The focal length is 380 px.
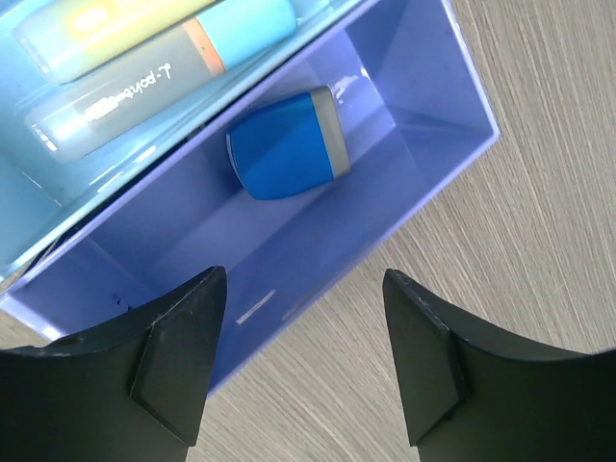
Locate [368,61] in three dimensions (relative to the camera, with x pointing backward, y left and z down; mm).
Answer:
(-192, -30, -87)

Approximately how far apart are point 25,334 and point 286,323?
132 mm

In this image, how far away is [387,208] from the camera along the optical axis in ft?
0.507

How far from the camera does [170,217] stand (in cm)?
18.6

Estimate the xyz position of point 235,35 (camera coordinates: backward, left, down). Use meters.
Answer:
(-0.156, 0.031, -0.081)

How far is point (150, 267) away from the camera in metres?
0.189

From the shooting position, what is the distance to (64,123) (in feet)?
0.490

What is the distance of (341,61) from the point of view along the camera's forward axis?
0.193 m

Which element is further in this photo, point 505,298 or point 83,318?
point 505,298

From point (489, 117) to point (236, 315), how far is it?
0.432 ft

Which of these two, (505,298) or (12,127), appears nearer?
(12,127)

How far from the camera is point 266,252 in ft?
0.637

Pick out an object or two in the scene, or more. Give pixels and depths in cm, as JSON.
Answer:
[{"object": "purple bin", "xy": [423, 78], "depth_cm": 16.1}, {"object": "yellow stick", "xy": [107, 23], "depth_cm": 14.1}]

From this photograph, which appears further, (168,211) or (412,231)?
(412,231)

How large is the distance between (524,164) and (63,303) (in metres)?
0.273

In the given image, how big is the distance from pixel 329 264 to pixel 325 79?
3.94 inches

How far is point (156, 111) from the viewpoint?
0.534 ft

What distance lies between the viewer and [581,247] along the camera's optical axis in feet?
0.985
